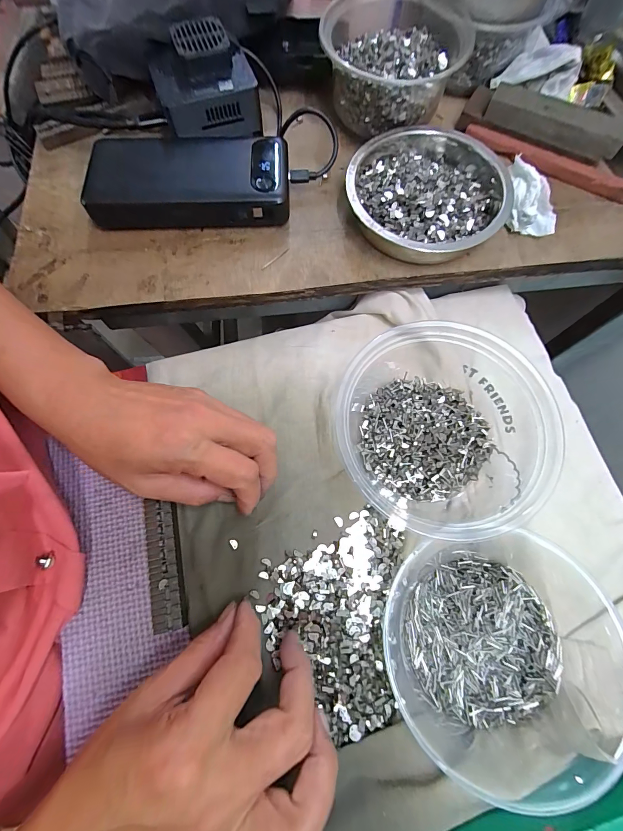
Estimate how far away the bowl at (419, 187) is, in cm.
27.4
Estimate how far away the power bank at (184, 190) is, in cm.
28.0
